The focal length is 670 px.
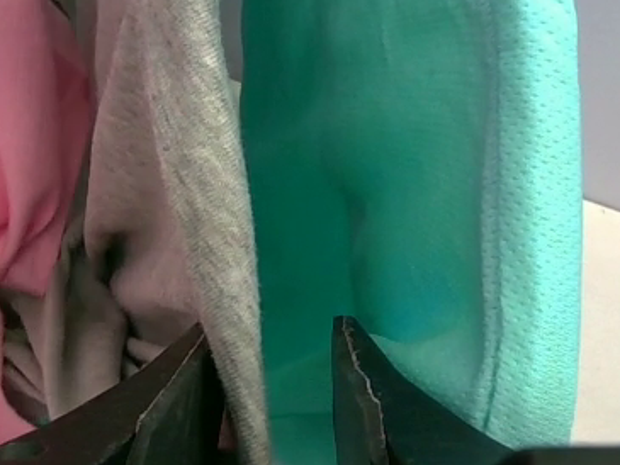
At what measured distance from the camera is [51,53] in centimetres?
29.4

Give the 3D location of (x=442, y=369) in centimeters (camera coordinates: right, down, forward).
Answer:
(2.6, 2.7, 13.0)

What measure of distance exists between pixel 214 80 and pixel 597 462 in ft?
0.30

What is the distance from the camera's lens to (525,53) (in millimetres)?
120

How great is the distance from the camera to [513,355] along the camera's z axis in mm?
117

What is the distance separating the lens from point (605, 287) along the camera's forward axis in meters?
0.57

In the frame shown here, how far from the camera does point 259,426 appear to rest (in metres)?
0.12

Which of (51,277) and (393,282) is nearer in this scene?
(393,282)

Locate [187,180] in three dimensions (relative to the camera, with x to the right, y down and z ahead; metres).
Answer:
(-0.020, -0.009, 0.111)

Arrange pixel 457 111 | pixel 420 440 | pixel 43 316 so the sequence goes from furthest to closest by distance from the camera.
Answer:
1. pixel 43 316
2. pixel 457 111
3. pixel 420 440

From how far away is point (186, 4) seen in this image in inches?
4.32

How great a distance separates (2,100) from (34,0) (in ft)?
0.14

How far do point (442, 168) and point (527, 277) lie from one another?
0.03 m

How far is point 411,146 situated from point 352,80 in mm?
31

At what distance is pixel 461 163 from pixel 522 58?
0.03 metres

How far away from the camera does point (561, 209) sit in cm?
12.0

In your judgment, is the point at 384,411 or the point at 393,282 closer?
the point at 384,411

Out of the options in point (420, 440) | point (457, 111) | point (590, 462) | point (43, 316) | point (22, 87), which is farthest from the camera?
point (43, 316)

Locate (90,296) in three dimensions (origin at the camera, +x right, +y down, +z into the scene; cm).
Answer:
(-10.2, 3.0, 30.8)

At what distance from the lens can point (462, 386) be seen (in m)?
0.12

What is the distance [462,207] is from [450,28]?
37 millimetres

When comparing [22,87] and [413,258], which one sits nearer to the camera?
[413,258]

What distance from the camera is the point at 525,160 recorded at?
120 mm
